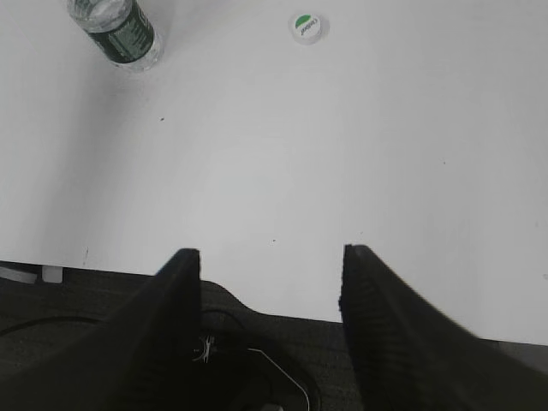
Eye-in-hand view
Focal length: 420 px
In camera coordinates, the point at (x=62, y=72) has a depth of 19.4in.
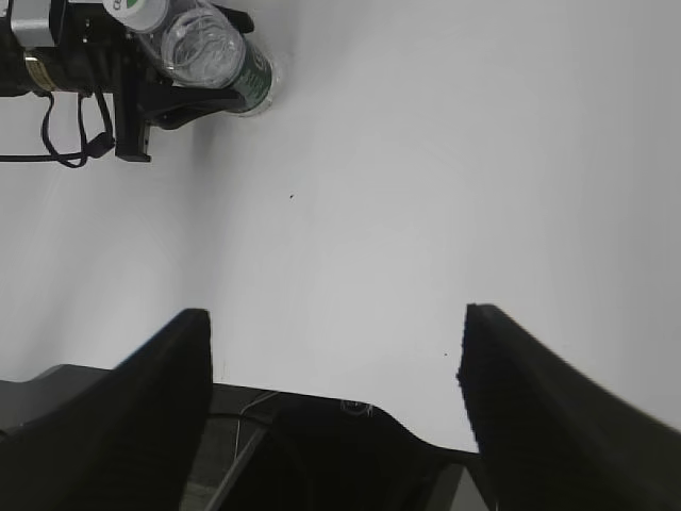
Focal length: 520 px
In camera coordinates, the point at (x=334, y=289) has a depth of 17.1in.
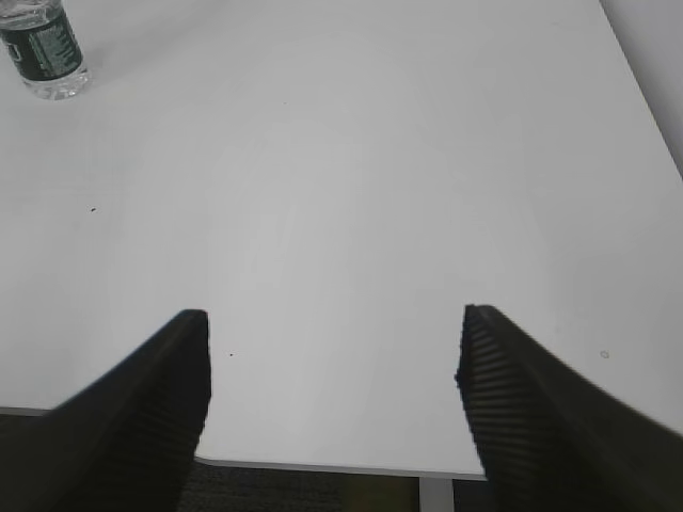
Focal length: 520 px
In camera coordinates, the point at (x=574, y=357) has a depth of 15.1in.
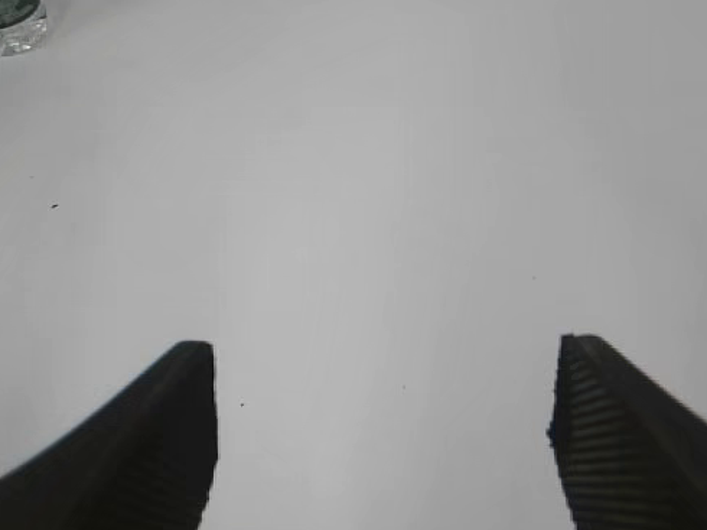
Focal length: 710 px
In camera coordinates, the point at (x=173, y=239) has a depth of 17.1in.
